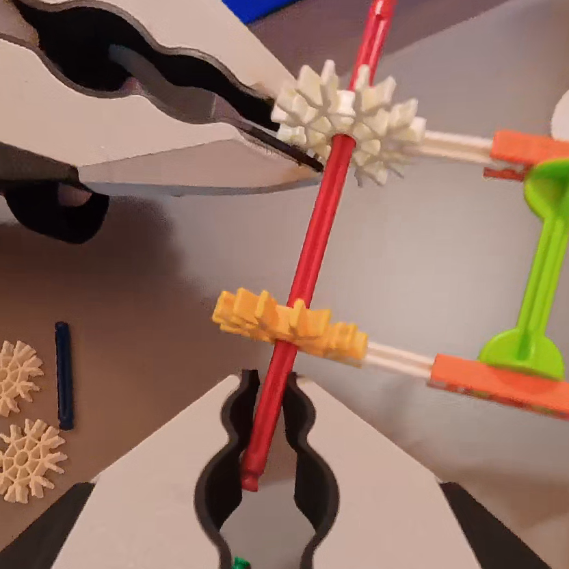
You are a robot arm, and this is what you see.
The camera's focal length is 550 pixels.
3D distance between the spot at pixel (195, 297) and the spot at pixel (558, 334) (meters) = 0.15
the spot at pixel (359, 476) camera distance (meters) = 0.09
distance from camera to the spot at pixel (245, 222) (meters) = 0.28
